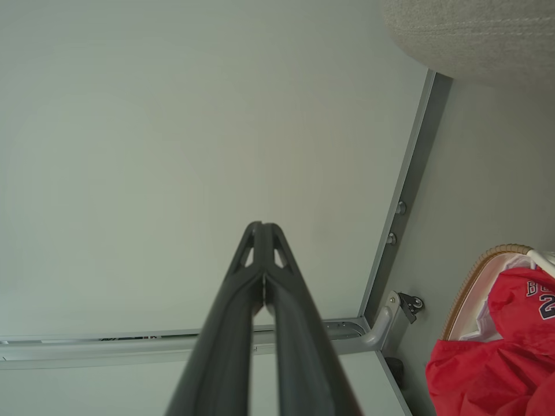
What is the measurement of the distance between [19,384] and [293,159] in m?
0.931

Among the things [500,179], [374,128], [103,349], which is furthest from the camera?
[103,349]

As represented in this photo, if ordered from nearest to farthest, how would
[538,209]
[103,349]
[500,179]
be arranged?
1. [538,209]
2. [500,179]
3. [103,349]

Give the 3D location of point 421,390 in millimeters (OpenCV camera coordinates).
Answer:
(381, 485, 766)

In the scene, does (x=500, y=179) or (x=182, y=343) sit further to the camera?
(x=182, y=343)

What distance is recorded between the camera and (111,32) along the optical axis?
1.588 feet

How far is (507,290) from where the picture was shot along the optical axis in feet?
1.257

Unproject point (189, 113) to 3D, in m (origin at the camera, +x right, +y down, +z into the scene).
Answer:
(-0.183, -0.197, 0.574)

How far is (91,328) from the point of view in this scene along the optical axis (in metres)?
0.818

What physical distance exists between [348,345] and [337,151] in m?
0.548

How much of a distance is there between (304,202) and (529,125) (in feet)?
1.441

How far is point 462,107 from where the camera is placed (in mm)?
621

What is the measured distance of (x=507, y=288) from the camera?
1.261ft

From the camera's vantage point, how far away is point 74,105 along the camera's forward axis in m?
0.523

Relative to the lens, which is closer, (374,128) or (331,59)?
(331,59)

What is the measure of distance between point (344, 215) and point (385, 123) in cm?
24.4

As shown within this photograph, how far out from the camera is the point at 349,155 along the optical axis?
677mm

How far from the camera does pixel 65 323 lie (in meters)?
0.791

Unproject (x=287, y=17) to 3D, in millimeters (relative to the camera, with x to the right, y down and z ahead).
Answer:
(18, -356, 522)

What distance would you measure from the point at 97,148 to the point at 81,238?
0.813 feet

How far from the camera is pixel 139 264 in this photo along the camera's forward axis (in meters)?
0.726

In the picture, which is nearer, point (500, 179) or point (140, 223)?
point (500, 179)

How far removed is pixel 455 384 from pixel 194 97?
68.0 cm
